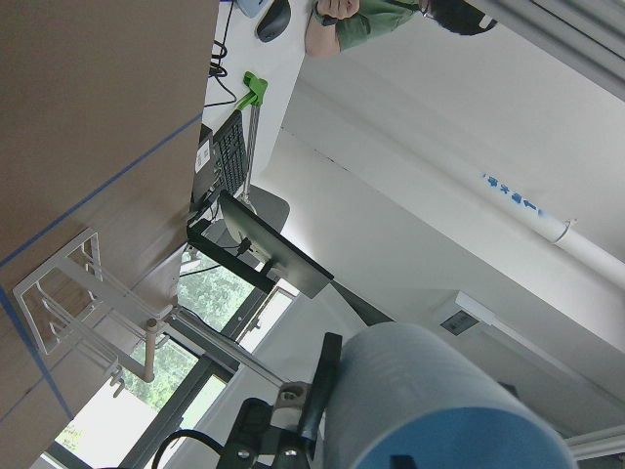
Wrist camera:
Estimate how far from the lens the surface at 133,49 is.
20.2 in
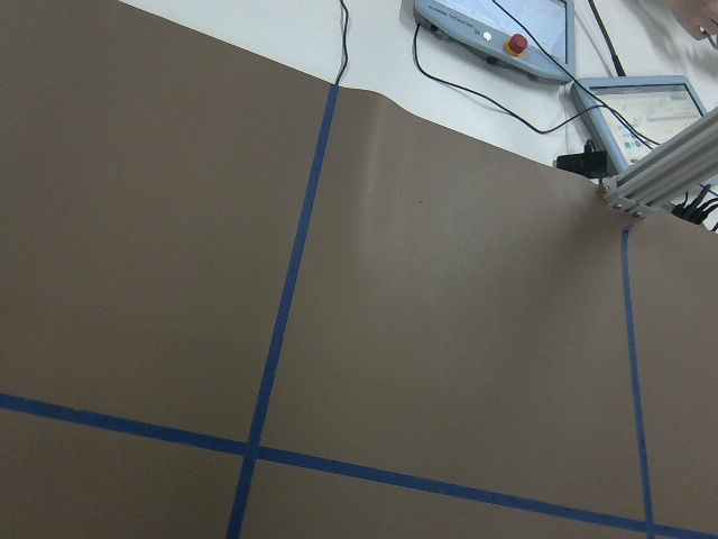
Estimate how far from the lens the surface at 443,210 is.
22.5 in
